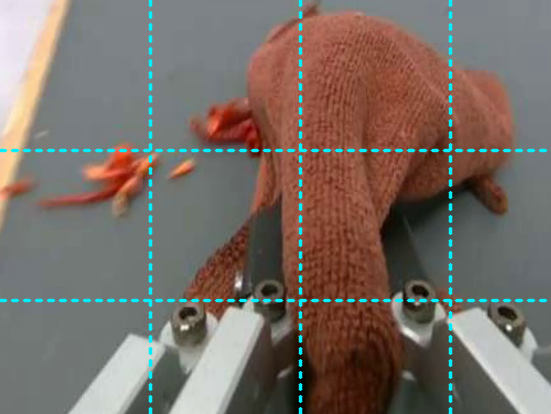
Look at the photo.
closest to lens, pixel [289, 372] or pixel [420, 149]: pixel [289, 372]
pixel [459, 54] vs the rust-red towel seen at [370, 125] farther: pixel [459, 54]
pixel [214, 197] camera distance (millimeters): 163
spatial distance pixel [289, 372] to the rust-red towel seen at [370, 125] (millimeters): 58
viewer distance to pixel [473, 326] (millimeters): 76
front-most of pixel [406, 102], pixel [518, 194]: pixel [406, 102]
